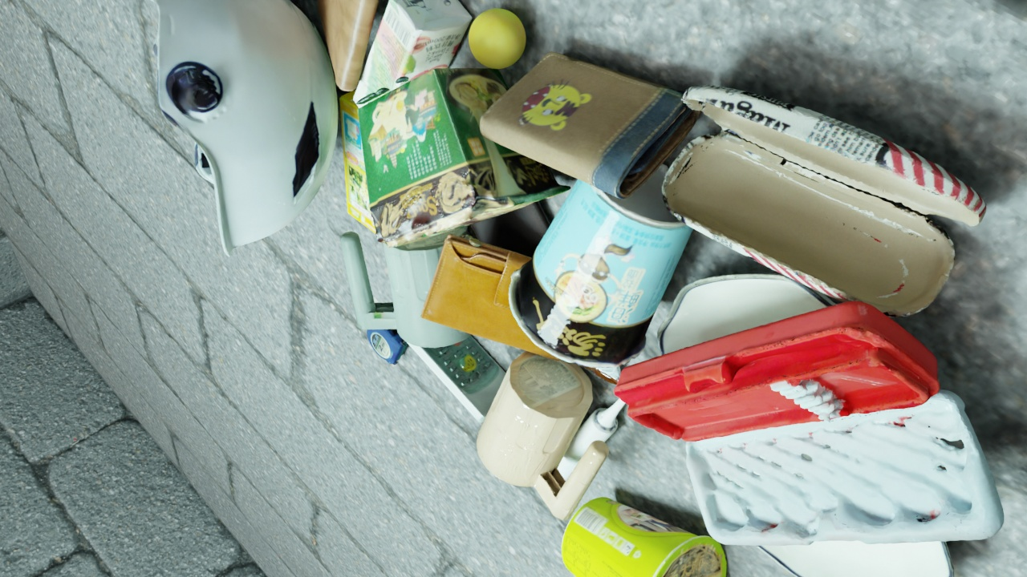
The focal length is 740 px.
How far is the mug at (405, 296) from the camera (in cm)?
69.1
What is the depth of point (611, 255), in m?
0.45
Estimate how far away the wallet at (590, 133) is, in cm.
46.4
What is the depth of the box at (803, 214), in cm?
39.2
